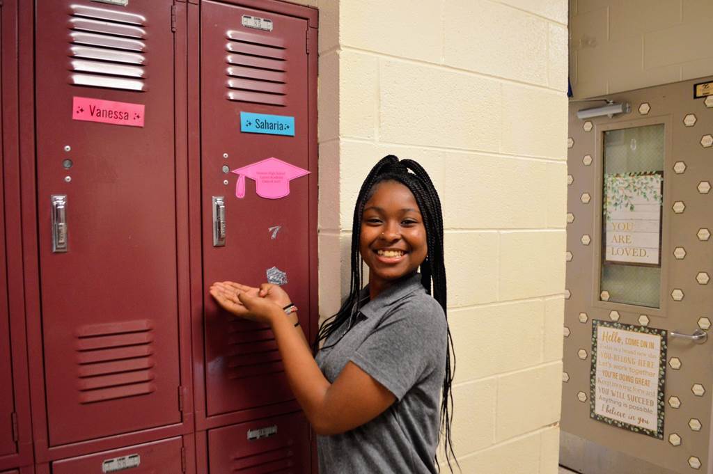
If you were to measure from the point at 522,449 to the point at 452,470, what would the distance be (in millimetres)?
340

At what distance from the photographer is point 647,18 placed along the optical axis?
2.62 metres

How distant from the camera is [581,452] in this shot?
2934 millimetres

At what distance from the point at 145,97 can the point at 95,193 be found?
0.24 m

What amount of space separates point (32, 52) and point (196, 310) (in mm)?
649

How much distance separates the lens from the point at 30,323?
1.09 metres

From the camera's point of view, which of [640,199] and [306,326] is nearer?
[306,326]

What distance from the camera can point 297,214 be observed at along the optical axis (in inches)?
54.2

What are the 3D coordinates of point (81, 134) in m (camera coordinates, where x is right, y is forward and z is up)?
(-0.59, 1.12, 0.22)

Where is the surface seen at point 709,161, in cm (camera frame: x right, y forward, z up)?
(159, 236, 34)

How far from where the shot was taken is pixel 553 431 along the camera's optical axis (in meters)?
1.88

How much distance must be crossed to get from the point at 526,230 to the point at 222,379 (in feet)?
3.54

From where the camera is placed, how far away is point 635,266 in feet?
8.79

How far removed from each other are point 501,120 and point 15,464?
1.56m

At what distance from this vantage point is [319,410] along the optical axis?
1.01 metres

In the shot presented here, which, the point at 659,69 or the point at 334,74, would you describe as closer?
the point at 334,74

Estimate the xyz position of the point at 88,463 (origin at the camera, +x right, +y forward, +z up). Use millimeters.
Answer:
(-593, 1151, -500)

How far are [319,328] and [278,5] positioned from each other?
2.79 ft

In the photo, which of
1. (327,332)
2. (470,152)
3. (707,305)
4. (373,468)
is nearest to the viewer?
(373,468)

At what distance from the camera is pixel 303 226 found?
1.39 meters

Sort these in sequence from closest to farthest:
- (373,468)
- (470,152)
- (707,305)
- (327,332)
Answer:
(373,468) < (327,332) < (470,152) < (707,305)

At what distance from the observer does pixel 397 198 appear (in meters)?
1.10

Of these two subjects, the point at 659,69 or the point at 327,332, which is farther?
the point at 659,69
